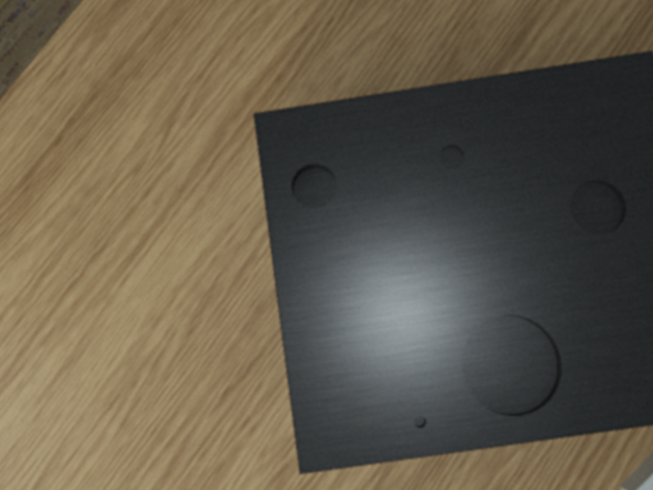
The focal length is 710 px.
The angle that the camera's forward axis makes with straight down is 8 deg.
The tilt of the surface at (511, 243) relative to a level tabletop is 0 deg.
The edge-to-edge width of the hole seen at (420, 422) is 0.5 cm.
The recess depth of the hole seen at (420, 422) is 0.9 cm.
